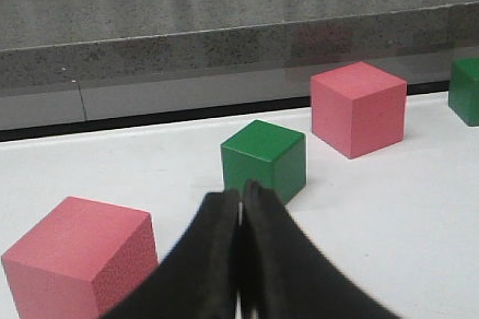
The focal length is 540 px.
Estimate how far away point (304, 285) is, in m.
0.074
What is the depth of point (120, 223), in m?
0.320
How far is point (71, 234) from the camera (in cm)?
31.4
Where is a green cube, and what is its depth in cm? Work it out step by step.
Position in the image: (266, 153)
Edge pixels: (221, 149), (305, 170)
Apparent span = sqrt((305 - 221)^2 + (170 - 149)^2) = 87 px
Physical span ≈ 7.0 cm
Distance from the camera = focal length * physical span / apparent span = 540 * 7.0 / 87 = 43.4 cm
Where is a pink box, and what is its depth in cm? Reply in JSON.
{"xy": [89, 251], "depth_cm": 30.0}
